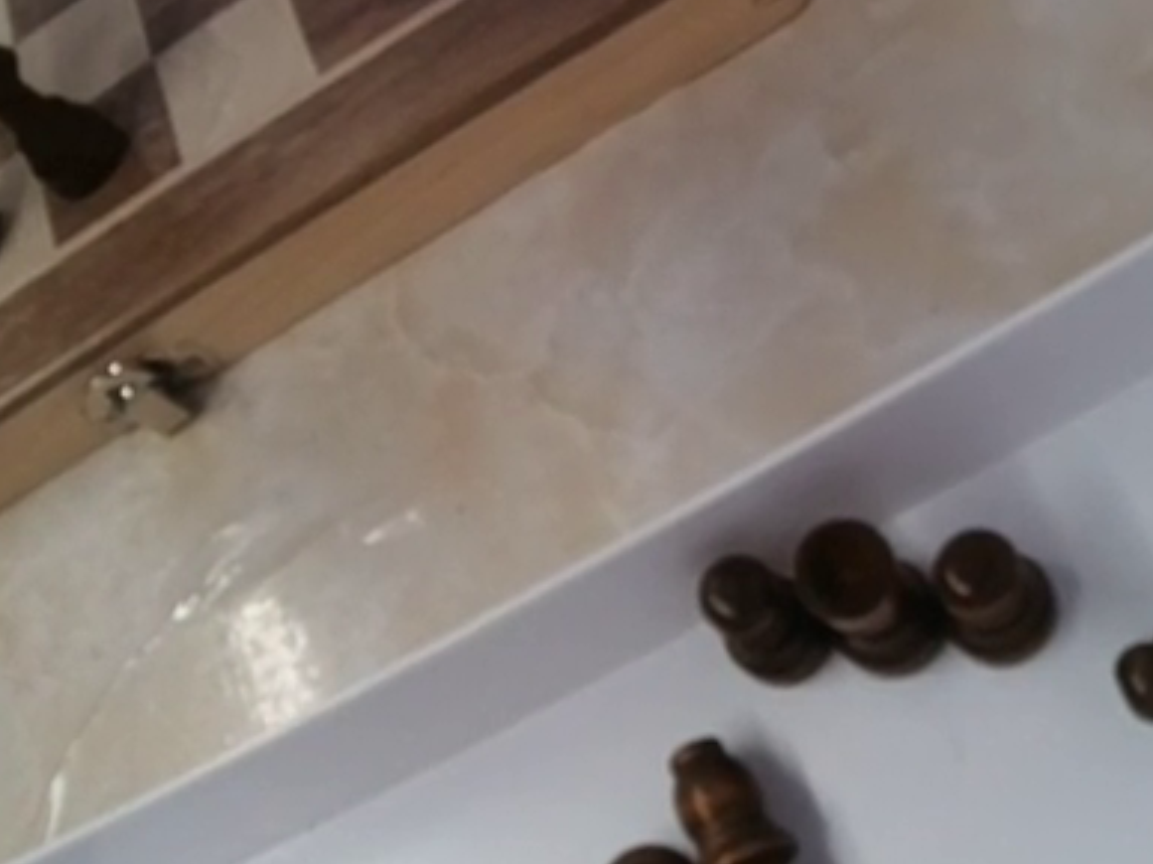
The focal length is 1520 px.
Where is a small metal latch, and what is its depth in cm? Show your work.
Location: (138, 394)
Edges: (87, 396), (201, 396)
Apparent span = 201 − 87 = 114 px
Actual span ≈ 2.2 cm
Depth = focal length × actual span ÷ apparent span = 1520 × 2.2 ÷ 114 = 29.3 cm
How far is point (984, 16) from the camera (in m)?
0.257
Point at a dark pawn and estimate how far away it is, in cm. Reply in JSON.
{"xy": [70, 144], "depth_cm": 27.2}
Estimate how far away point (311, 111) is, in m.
0.268
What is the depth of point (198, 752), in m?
0.250
